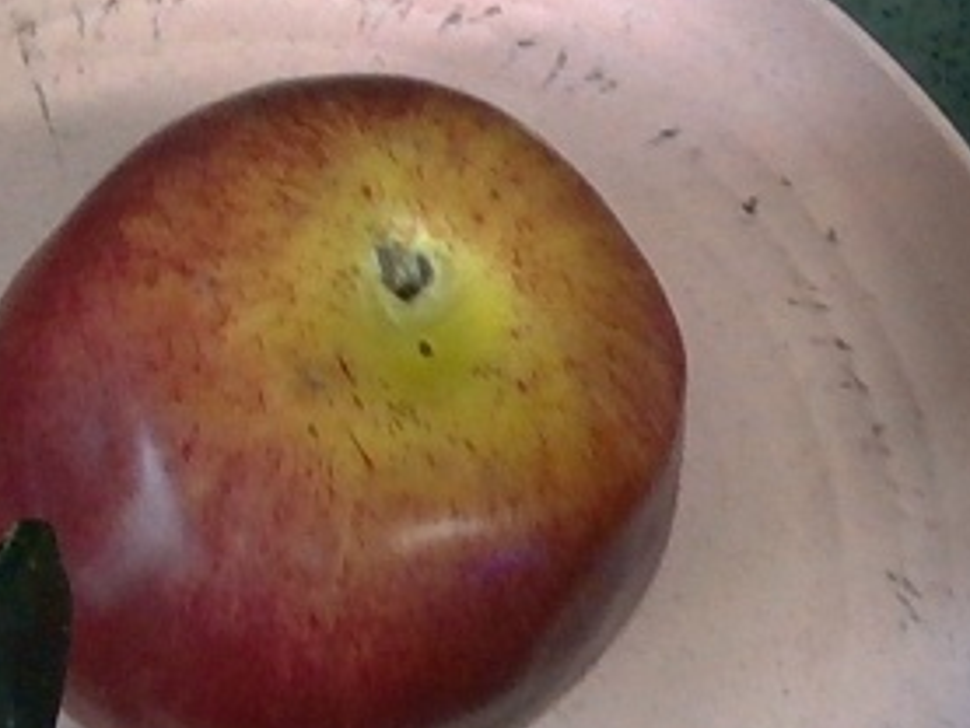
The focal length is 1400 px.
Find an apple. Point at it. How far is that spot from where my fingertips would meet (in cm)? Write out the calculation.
Where the fingertips would meet: at (611, 584), depth ≈ 10.2 cm
Apple: at (330, 390), depth ≈ 12.5 cm
Ahead = object depth − fingertip depth = 12.5 − 10.2 = 2.3 cm
Right of the fingertips ≈ -2.3 cm
Down from the fingertips ≈ -1.2 cm
Distance = √(ahead² + right² + down²) = √(2.3² + (-2.3)² + (-1.2)²) = 3.5 cm
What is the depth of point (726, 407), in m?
0.213
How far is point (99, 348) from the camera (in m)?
0.128
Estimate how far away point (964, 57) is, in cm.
25.9
